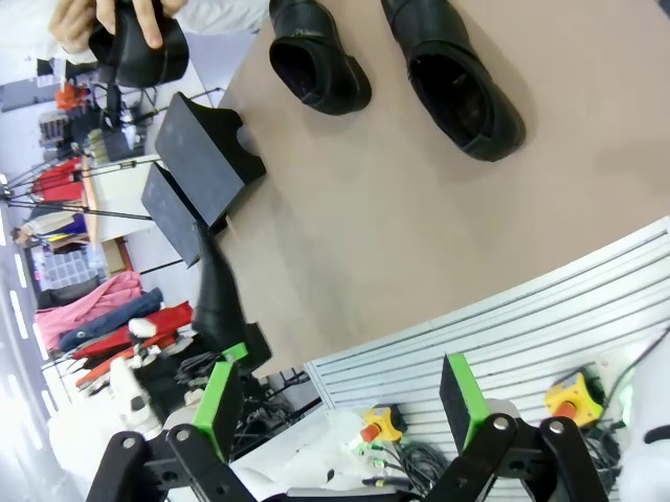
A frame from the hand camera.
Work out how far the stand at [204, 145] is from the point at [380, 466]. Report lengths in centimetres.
89.3 centimetres.
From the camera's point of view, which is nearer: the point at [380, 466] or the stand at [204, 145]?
The stand at [204, 145].
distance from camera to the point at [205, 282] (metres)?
0.605 metres.
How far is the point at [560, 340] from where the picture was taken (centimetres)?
52.8 centimetres.
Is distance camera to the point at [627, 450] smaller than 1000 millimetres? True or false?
True.
